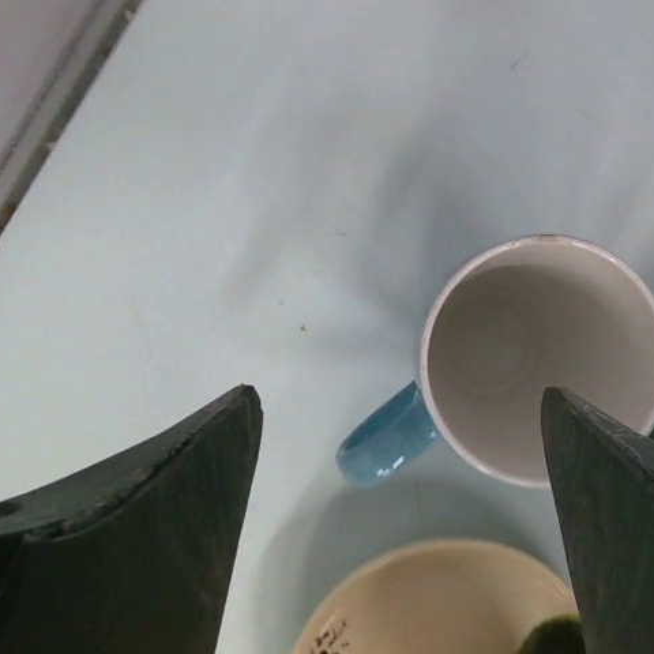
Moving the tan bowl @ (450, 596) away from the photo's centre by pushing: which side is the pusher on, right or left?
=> left
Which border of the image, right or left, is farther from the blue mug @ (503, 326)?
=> left
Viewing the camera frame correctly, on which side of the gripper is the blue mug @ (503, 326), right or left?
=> right
